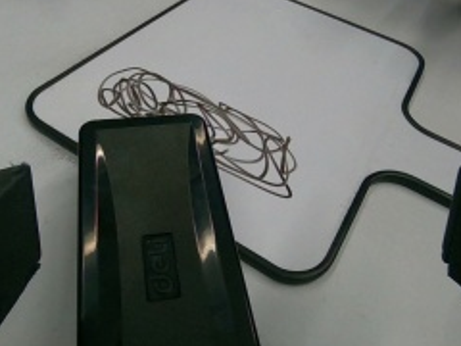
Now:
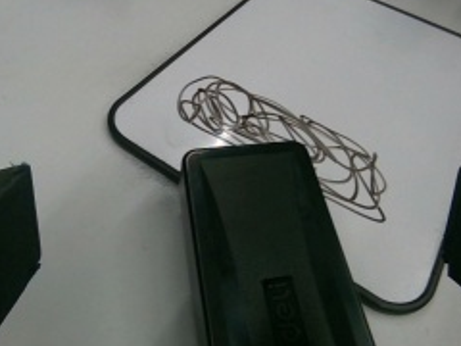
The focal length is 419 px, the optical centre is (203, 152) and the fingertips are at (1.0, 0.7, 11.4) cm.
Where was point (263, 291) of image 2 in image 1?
[140, 245]
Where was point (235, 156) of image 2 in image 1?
[130, 127]
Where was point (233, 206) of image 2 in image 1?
[122, 171]
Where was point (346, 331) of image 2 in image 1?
[220, 284]
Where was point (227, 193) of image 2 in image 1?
[118, 159]
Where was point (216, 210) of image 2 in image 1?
[104, 174]
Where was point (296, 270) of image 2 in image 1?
[178, 227]
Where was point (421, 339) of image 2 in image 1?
[317, 306]
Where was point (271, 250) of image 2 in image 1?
[155, 210]
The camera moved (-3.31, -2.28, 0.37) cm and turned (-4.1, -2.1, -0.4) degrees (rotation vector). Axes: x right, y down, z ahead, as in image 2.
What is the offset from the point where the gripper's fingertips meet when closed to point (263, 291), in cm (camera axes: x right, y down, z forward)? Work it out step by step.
Match in image 1: (140, 245)
Lens distortion: small
With the camera's turn undone = (140, 245) rotated by (4.1, 2.1, 0.4) degrees = (156, 213)
Disparity in x = 156 - 263 = -107 px
Pixels from centre = 156 - 203 = -47 px
Depth = (focal length * move right - pixels from centre * move ahead) / disparity = (419 * (-3.31) - (-47) * 0.37) / (-107) = (-1386.89 - (-17.39)) / (-107) = -1369.5 / (-107) = 12.8 cm
Right of the camera = (x - centre x) * depth / focal length = (263 - 203) * 12.8 / 419 = 1.8 cm
Down from the camera = (y - centre y) * depth / focal length = (291 - 152) * 12.8 / 419 = 4.2 cm
Offset = (right, down, depth) - fingertips = (1.8, 4.2, 12.8) - (1.0, 0.7, 11.4) = (0.8, 3.5, 1.4) cm
Would the fingertips close on that exact spot? no
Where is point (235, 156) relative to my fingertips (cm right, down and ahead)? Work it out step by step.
Match in image 1: (130, 127)
Lens distortion: small
With the camera's turn undone = (130, 127) rotated by (4.1, 2.1, 0.4) degrees = (146, 96)
Disparity in x = 146 - 235 = -89 px
Pixels from centre = 146 - 203 = -57 px
Depth = (focal length * move right - pixels from centre * move ahead) / disparity = (419 * (-3.31) - (-57) * 0.37) / (-89) = (-1386.89 - (-21.09)) / (-89) = -1365.8 / (-89) = 15.3 cm
Right of the camera = (x - centre x) * depth / focal length = (235 - 203) * 15.3 / 419 = 1.2 cm
Down from the camera = (y - centre y) * depth / focal length = (156 - 152) * 15.3 / 419 = 0.1 cm
Offset = (right, down, depth) - fingertips = (1.2, 0.1, 15.3) - (1.0, 0.7, 11.4) = (0.2, -0.6, 3.9) cm
Would the fingertips close on that exact spot? no
